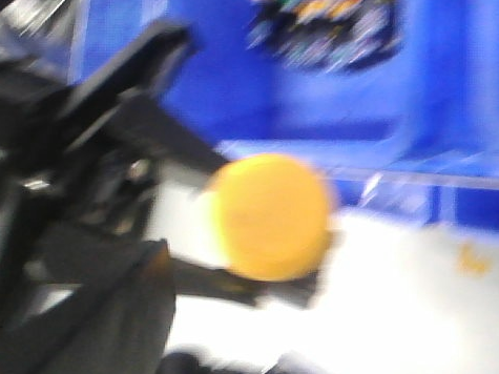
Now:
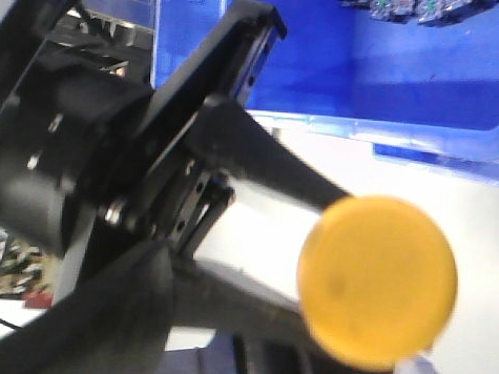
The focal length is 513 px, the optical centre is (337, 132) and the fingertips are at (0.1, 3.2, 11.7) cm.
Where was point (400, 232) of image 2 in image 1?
[285, 177]
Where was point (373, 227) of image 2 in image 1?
[262, 173]
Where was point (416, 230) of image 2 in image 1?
[298, 176]
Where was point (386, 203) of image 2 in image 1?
[275, 157]
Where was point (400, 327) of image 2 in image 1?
[288, 246]
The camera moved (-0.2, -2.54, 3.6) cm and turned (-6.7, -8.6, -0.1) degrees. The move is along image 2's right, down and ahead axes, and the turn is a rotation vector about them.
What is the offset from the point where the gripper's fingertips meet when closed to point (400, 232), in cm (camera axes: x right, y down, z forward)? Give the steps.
Same point in image 1: (285, 177)
Lens distortion: small
Corrected for the turn = (285, 177) rotated by (6.7, 8.6, 0.1) degrees = (362, 117)
Shift in y = 117 - 232 = -115 px
Pixels from centre = 117 - 132 = -15 px
Depth = (focal length × move down - pixels from centre × move ahead) / shift = (513 × (-2.54) - (-15) × 3.6) / (-115) = (-1303.02 - (-54)) / (-115) = -1249.02 / (-115) = 10.9 cm
Right of the camera = (x - centre x) × depth / focal length = (400 - 337) × 10.9 / 513 = 1.3 cm
Down from the camera = (y - centre y) × depth / focal length = (232 - 132) × 10.9 / 513 = 2.1 cm
From the fingertips = (right, down, depth) - fingertips = (1.3, 2.1, 10.9) - (0.1, 3.2, 11.7) = (1.2, -1.1, -0.8) cm
Between the fingers? maybe
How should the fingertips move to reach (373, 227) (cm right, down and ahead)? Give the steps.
Same point in image 1: (262, 173)
Lens distortion: small
Corrected for the turn = (262, 173) rotated by (6.7, 8.6, 0.1) degrees = (340, 113)
Shift in y = 113 - 227 = -114 px
Pixels from centre = 113 - 132 = -19 px
Depth = (focal length × move down - pixels from centre × move ahead) / shift = (513 × (-2.54) - (-19) × 3.6) / (-114) = (-1303.02 - (-68.4)) / (-114) = -1234.62 / (-114) = 10.8 cm
Right of the camera = (x - centre x) × depth / focal length = (373 - 337) × 10.8 / 513 = 0.8 cm
Down from the camera = (y - centre y) × depth / focal length = (227 - 132) × 10.8 / 513 = 2.0 cm
From the fingertips = (right, down, depth) - fingertips = (0.8, 2.0, 10.8) - (0.1, 3.2, 11.7) = (0.7, -1.2, -0.9) cm
Between the fingers? maybe
